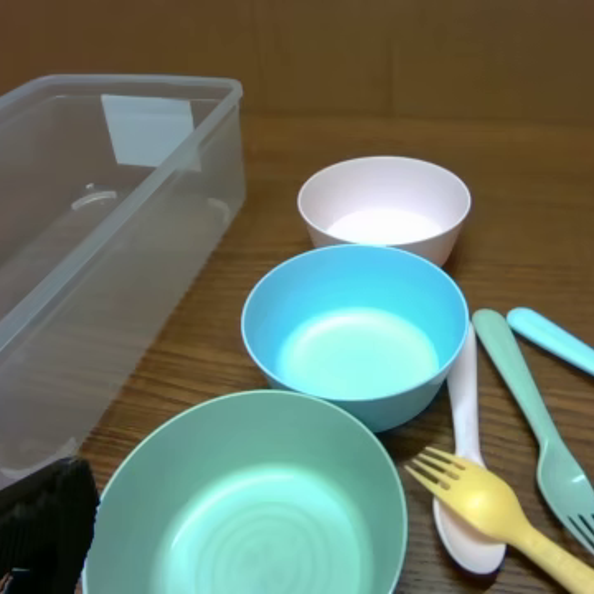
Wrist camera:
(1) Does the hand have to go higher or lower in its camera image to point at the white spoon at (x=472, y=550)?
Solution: down
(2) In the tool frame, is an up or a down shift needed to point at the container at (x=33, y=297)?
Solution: down
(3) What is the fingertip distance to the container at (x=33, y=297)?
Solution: approx. 18.0 cm
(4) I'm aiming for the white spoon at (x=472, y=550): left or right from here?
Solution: right
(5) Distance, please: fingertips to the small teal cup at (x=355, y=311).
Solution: approx. 25.0 cm
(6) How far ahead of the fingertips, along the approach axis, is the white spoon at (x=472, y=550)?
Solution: approx. 8.5 cm
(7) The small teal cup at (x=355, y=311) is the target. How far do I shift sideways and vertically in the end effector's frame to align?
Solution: 0.7 cm right, then 8.1 cm down
